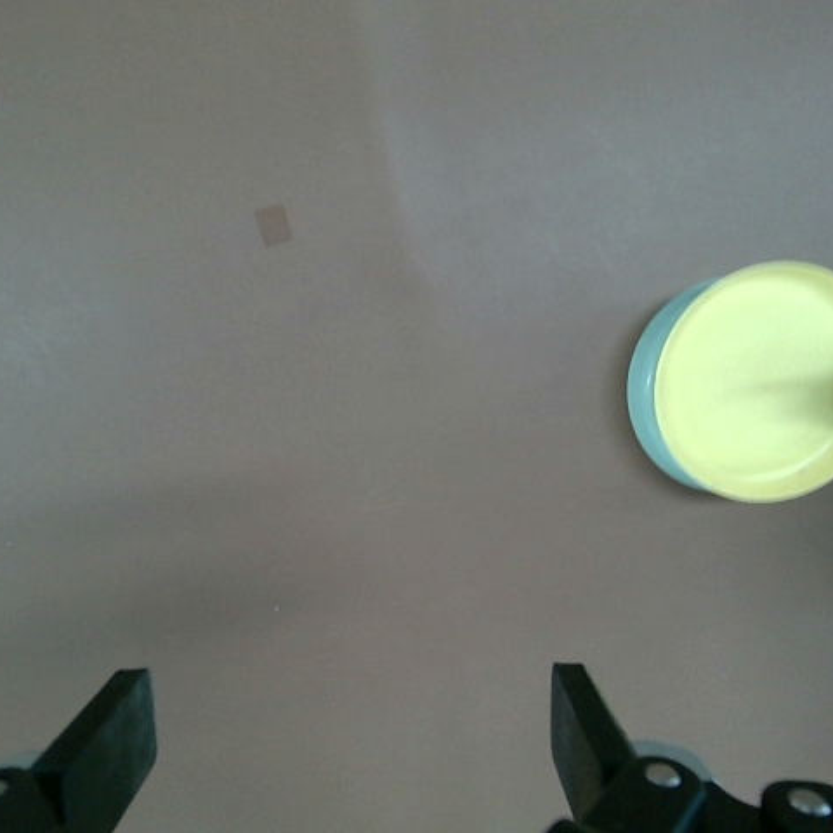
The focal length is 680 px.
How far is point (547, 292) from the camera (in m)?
0.548
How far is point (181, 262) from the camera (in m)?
0.535
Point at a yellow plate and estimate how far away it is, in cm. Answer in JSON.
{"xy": [767, 365], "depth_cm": 55.2}
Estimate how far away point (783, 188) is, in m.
0.544
